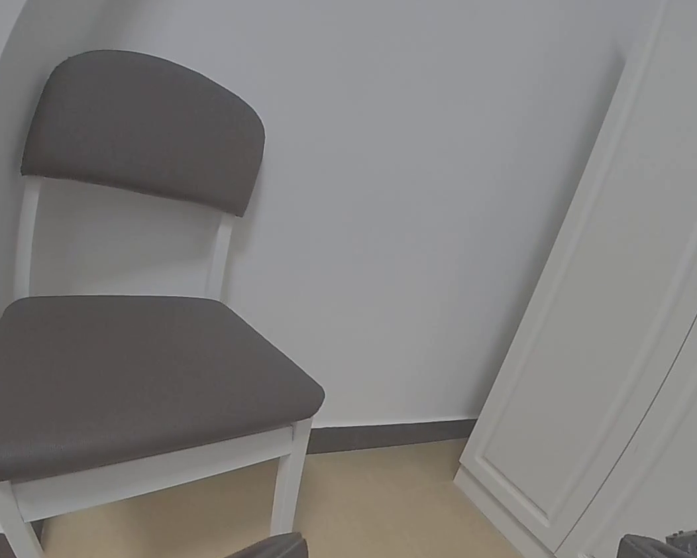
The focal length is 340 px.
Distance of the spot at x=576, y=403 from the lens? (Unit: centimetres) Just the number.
60.8
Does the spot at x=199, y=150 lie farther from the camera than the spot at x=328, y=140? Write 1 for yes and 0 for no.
0
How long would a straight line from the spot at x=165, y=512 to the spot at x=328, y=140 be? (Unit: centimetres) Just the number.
83.3
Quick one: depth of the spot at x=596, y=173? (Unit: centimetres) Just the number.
70.7
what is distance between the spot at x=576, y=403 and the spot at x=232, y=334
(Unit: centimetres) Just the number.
70.0
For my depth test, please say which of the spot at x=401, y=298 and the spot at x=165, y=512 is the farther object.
spot at x=401, y=298
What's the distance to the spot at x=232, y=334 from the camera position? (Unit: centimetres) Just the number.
51.3
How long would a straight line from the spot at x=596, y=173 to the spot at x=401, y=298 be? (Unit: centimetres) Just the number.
59.4
